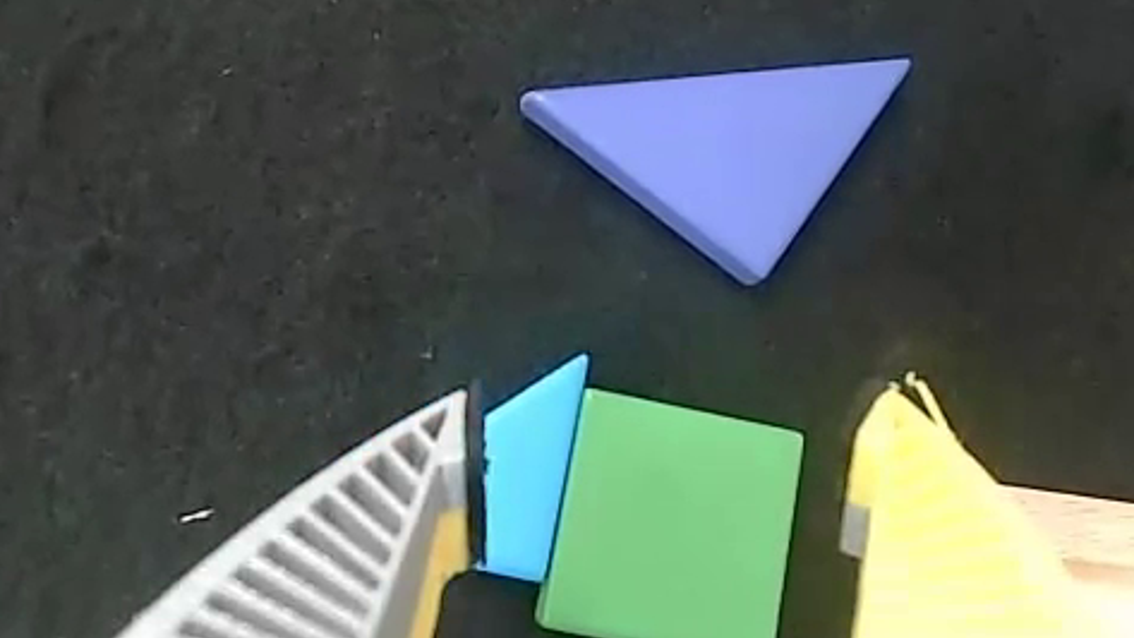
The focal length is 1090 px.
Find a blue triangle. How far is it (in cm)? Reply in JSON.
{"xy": [732, 147], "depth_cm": 17.2}
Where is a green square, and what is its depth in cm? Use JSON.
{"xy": [674, 526], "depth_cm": 15.8}
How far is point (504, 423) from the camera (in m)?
0.158
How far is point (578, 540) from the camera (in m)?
0.156
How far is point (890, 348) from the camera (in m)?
0.177
